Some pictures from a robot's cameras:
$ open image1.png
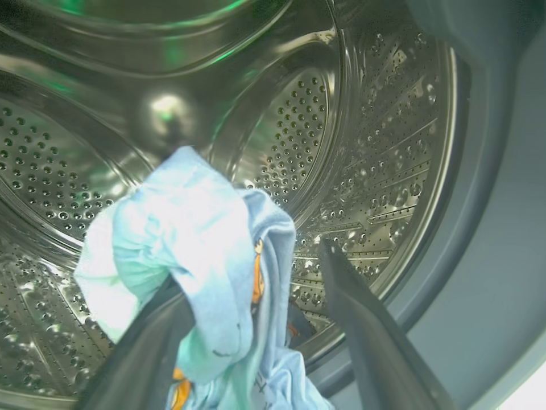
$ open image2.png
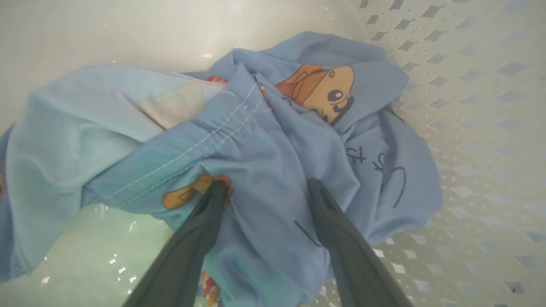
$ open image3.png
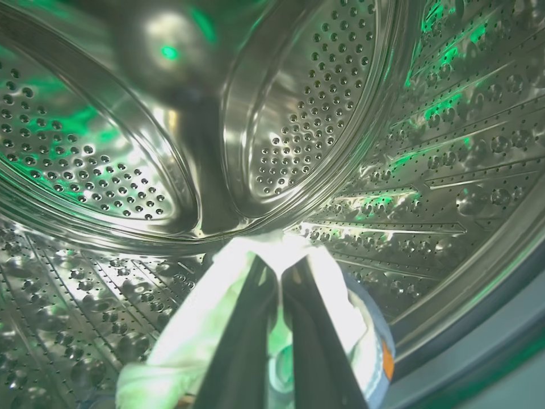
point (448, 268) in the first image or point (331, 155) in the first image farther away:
Point (331, 155) in the first image
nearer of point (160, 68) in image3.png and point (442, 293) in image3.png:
Point (442, 293) in image3.png
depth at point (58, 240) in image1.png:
37.3 centimeters
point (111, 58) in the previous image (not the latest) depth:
10.4 centimeters
